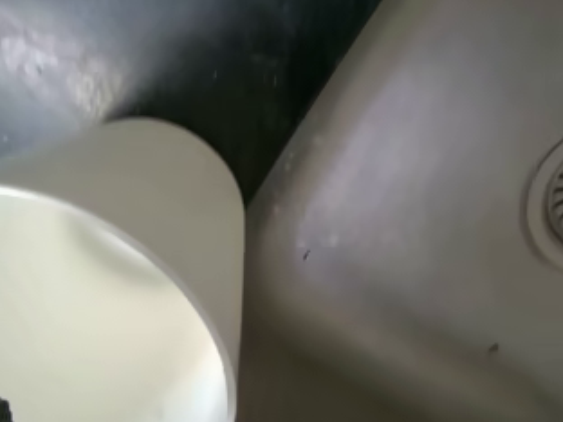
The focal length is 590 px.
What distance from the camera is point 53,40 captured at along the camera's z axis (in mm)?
205

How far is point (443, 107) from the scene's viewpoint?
0.213 metres

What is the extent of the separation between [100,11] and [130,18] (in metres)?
0.010

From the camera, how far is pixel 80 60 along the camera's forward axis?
208mm

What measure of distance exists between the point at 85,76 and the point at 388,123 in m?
0.109

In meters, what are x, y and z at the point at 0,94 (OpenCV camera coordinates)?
(-0.100, -0.041, 0.215)

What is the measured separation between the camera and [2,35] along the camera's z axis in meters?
0.206

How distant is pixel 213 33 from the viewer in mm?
201

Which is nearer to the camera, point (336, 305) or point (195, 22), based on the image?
point (195, 22)

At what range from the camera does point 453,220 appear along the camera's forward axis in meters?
0.232

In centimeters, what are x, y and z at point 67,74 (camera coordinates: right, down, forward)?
(-7.4, -4.7, 21.0)

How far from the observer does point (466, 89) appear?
0.687ft

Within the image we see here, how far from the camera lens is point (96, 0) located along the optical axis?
19.9 centimetres

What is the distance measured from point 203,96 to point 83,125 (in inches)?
1.78

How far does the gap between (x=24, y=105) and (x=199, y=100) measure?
0.209 ft
